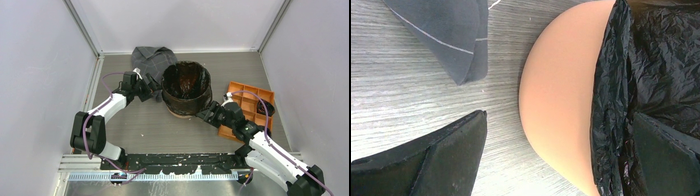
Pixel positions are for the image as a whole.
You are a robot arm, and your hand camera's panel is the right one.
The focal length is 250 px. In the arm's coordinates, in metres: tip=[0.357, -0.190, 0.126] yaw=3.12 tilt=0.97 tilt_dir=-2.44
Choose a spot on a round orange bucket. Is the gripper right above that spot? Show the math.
Round orange bucket: at (561, 95)
Going straight down, the gripper lands at: (472, 83)
Gap right in the image ≈ 0.034 m
Gap up in the image ≈ -0.002 m
Image right, in the arm's axes = (cos(yaw), sin(yaw)) = (cos(3.12), sin(3.12)) = (-1.000, 0.022)
Image up, in the arm's axes = (-sin(yaw), cos(yaw)) = (-0.022, -1.000)
Move = gap right × image right + gap up × image up = 0.034 × (-1.000, 0.022) + (-0.002) × (-0.022, -1.000) = (-0.034, 0.003) m
New position = tip + move = (0.357, -0.190) + (-0.034, 0.003) = (0.323, -0.187) m
Distance to move = √((-0.034)² + 0.003²) = 0.034 m
Lined up (within 0.02 m)? 0.034 ≥ 0.02, so no
